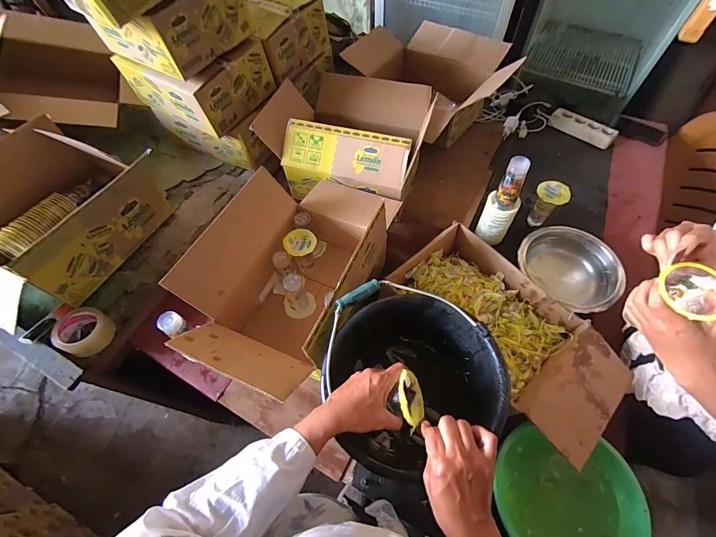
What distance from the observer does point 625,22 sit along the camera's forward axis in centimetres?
129.7

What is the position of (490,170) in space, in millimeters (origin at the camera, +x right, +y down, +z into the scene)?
(410, -302, 1016)

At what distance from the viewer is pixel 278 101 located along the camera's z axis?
0.877 metres

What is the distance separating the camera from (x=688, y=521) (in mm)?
1129

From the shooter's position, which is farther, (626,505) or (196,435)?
(196,435)

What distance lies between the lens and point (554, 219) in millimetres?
958

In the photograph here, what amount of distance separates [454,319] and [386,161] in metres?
0.435

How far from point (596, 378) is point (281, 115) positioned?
940 mm

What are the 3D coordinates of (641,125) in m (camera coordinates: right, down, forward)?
(0.951, -0.480, 1.105)

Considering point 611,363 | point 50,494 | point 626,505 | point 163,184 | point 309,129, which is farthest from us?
point 50,494

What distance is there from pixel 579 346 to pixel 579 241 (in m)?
0.318

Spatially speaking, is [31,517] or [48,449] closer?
[31,517]

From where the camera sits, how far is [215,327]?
0.616 metres

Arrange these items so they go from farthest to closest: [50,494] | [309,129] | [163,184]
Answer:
[50,494], [163,184], [309,129]

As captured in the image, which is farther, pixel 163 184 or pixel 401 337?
pixel 163 184

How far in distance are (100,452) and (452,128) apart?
1.695m

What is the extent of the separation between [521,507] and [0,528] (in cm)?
122.8

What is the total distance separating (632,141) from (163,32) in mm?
1301

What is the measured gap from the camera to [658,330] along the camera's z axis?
421 mm

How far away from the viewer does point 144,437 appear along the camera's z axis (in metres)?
1.289

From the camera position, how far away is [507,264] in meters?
0.719

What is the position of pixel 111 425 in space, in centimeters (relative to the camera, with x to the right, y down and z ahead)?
(-95.3, 60.7, 127.2)

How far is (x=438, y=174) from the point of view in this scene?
100.0cm
